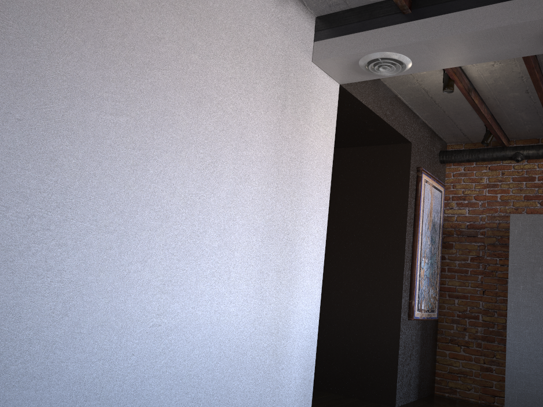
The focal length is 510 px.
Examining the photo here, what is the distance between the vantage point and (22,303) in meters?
1.76

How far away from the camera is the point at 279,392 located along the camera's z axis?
3.04 m

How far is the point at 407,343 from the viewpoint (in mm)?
4754

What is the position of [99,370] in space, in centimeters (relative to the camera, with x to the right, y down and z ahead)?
(-67, 65, 201)

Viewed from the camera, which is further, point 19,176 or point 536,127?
point 536,127

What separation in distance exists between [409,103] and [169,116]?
3.03 metres

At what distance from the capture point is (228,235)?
2655mm

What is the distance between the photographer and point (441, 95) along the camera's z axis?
4461mm

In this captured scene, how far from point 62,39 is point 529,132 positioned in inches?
185

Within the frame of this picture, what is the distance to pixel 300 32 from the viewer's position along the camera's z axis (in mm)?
3244

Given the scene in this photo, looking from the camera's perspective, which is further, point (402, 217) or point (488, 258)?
point (488, 258)

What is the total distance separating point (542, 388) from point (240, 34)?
376 centimetres

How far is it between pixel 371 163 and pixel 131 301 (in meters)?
3.44

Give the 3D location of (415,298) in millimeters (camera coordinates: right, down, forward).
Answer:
(1345, 887, 4787)

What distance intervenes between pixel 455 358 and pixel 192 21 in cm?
446

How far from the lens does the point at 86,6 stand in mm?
1972

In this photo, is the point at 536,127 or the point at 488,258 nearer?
the point at 536,127

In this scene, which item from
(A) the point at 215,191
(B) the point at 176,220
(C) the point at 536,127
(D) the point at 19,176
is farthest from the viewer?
(C) the point at 536,127

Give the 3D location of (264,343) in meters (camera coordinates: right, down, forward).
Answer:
(-0.04, 0.79, 2.91)

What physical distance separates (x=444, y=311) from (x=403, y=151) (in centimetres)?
185

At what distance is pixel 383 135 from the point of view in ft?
15.5

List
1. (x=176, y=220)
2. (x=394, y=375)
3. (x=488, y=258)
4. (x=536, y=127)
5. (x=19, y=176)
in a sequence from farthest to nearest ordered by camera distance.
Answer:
(x=488, y=258)
(x=536, y=127)
(x=394, y=375)
(x=176, y=220)
(x=19, y=176)

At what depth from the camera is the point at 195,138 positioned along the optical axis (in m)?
2.46
